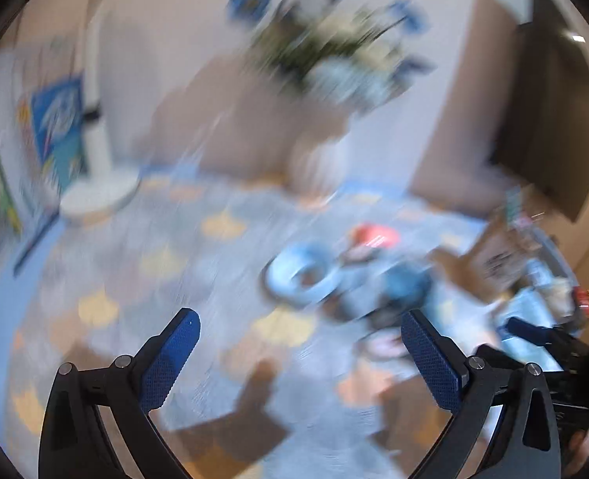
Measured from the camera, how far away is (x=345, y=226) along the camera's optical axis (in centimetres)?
32.4

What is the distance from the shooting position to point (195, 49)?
239 mm

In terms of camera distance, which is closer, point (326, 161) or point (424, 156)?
point (326, 161)

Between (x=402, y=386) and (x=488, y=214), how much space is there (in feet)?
2.008

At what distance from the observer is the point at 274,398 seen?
154 mm

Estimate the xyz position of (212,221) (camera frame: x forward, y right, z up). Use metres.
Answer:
(0.279, -0.099, 0.021)

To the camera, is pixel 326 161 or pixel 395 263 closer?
pixel 395 263

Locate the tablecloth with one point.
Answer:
[144,272]

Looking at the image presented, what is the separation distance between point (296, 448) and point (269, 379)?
61 millimetres

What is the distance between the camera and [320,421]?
144mm

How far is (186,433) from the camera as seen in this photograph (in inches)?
4.65

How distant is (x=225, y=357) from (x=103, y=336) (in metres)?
0.116

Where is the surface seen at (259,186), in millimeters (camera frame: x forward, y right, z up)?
(355, -53, 79)

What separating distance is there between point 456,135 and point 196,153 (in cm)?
48.1

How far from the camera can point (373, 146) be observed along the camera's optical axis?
0.377m

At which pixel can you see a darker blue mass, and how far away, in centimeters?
(406, 284), 20.0 centimeters

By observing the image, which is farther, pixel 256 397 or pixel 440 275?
pixel 440 275

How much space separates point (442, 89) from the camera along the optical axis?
0.964 feet

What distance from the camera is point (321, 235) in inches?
11.82
